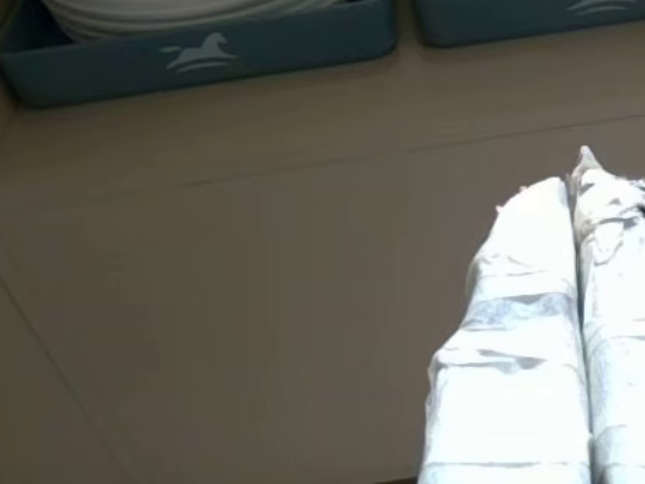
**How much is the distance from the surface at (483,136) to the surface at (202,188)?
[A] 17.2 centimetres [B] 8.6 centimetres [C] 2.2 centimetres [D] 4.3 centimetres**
[A] 17.2 centimetres

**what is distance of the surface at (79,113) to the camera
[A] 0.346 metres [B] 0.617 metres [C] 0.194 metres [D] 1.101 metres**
[B] 0.617 metres

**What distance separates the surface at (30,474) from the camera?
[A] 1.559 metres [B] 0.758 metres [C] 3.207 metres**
[B] 0.758 metres

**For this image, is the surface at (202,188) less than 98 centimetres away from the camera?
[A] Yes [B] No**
[A] Yes

